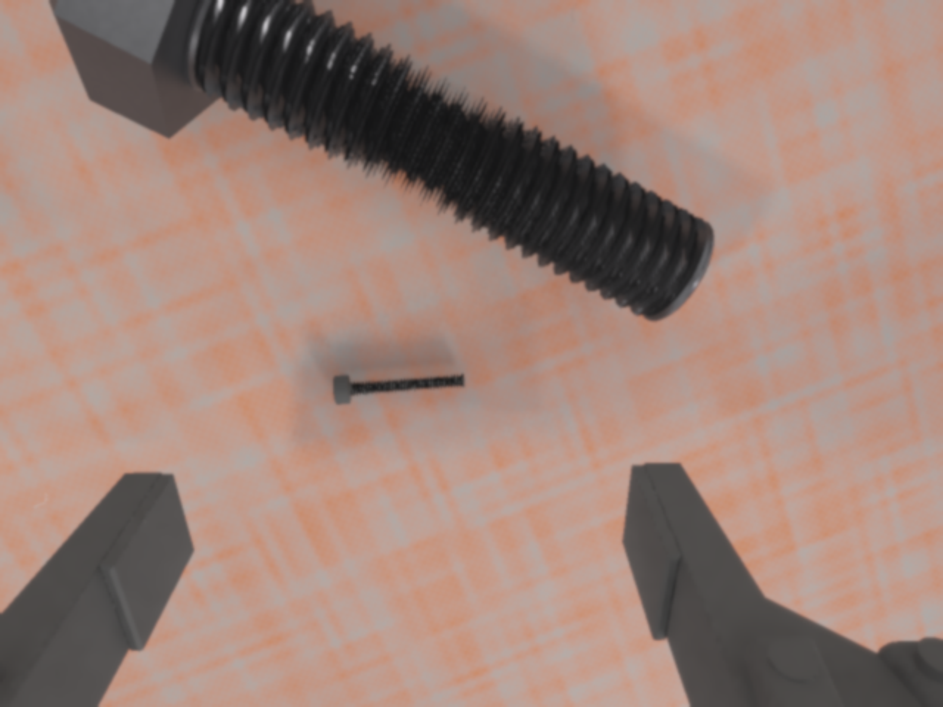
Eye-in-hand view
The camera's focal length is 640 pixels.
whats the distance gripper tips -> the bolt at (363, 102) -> The bolt at (363, 102) is 61 millimeters away.
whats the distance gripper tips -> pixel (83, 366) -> Pixel (83, 366) is 69 millimeters away.
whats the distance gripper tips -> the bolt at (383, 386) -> The bolt at (383, 386) is 29 millimeters away.
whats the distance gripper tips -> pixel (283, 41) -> Pixel (283, 41) is 71 millimeters away.
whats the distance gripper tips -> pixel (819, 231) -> Pixel (819, 231) is 98 millimeters away.
